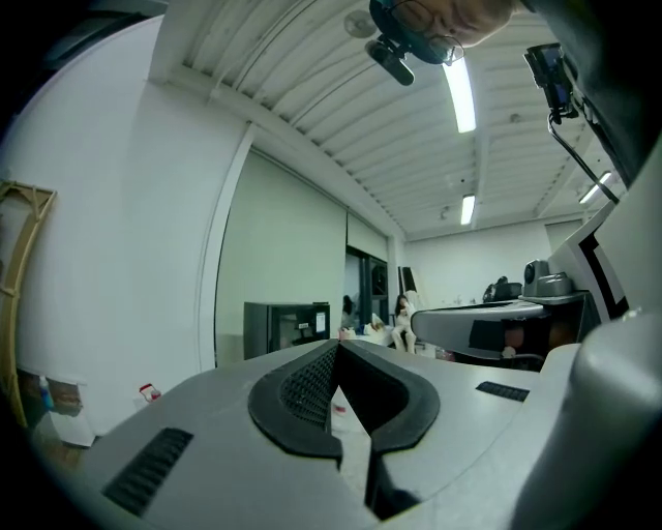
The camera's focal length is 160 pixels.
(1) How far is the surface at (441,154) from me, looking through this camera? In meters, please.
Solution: 1.69
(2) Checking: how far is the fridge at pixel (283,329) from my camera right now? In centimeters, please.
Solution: 70
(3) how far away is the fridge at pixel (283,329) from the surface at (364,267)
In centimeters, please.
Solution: 272
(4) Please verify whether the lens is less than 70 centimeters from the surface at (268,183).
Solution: no
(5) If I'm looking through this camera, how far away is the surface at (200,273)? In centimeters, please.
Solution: 88
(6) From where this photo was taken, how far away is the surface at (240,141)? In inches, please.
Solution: 45
